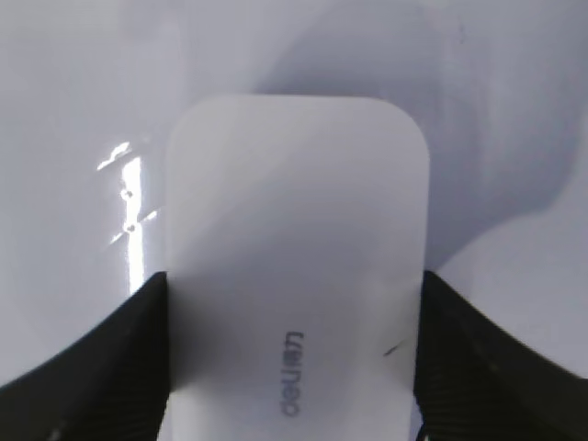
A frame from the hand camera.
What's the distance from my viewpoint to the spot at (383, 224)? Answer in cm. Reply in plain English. The spot at (383, 224) sits 10.9 cm from the camera.
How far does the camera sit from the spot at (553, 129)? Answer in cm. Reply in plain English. The estimated depth of the spot at (553, 129) from the camera is 12.2 cm.
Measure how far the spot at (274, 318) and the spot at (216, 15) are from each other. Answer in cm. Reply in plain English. The real-world distance between the spot at (274, 318) and the spot at (216, 15) is approximately 8.3 cm.
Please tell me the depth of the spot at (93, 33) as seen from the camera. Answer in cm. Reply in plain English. From where the picture was taken, the spot at (93, 33) is about 13.1 cm away.
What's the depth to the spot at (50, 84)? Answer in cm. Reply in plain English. Looking through the camera, the spot at (50, 84) is about 13.7 cm away.
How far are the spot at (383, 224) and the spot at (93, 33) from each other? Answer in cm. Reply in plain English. The straight-line distance between the spot at (383, 224) and the spot at (93, 33) is 9.9 cm.
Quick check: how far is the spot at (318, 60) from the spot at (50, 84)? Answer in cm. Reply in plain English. The direct distance between the spot at (318, 60) and the spot at (50, 84) works out to 8.1 cm.
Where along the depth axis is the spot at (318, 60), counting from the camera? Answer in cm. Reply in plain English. The camera sees the spot at (318, 60) at a depth of 12.5 cm.
